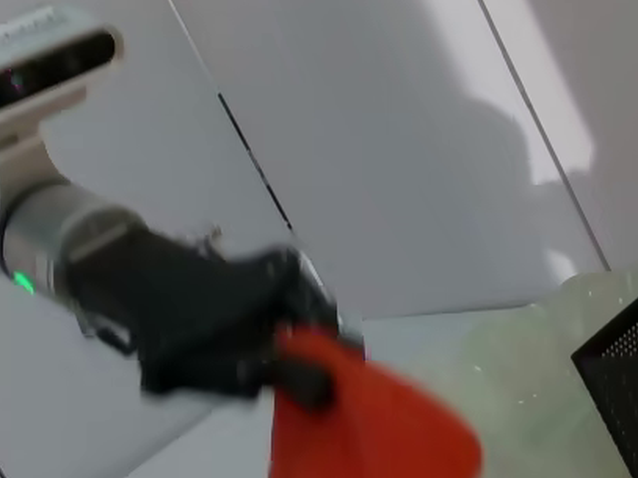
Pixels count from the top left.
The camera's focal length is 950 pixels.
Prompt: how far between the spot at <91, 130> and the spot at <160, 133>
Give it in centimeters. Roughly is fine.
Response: 8 cm or so.

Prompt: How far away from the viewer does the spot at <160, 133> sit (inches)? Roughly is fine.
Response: It's roughly 40 in from the lens.

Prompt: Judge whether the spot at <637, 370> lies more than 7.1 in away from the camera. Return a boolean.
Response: True

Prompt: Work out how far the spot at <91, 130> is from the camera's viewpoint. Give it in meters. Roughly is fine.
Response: The spot at <91, 130> sits about 0.98 m away.

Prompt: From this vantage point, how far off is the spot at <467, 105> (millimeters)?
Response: The camera is 792 mm from the spot at <467, 105>.

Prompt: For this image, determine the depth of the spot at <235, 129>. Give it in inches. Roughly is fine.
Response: 42 in.

